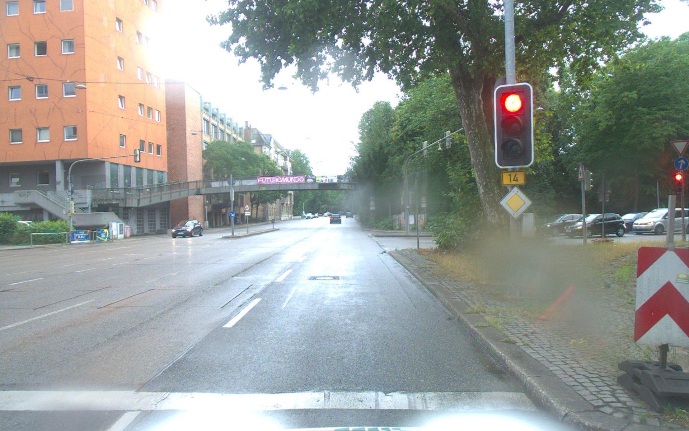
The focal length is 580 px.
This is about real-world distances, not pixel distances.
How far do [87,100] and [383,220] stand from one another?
1218 inches

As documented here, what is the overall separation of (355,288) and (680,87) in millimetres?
53822

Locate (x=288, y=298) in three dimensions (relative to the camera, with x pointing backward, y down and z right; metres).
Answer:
(-10.85, 1.55, -1.16)

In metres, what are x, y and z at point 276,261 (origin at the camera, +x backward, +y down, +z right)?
(-20.21, 1.64, -2.59)

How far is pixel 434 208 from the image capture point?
57938 mm

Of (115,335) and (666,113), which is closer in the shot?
(115,335)

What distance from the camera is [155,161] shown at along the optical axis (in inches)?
2712

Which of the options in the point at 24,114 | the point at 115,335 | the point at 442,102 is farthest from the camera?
the point at 24,114

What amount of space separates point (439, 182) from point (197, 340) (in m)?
57.8

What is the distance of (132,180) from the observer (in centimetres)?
6357

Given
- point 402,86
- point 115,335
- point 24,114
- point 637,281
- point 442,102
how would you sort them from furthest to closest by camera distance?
1. point 24,114
2. point 442,102
3. point 402,86
4. point 637,281
5. point 115,335

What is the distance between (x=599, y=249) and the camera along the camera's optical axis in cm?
2163

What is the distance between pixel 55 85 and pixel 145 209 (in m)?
16.2

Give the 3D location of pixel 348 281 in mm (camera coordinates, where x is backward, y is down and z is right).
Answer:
(-13674, 1552, -39)

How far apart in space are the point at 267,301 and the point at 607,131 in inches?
2228

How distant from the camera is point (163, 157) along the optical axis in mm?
70964

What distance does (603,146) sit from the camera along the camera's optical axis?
59726 millimetres

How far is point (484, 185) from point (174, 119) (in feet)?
208

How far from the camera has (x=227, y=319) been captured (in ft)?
28.9

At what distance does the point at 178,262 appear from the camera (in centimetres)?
2080

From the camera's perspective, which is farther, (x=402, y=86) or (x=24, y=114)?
(x=24, y=114)

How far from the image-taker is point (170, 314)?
922 cm

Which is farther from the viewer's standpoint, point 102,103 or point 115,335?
point 102,103
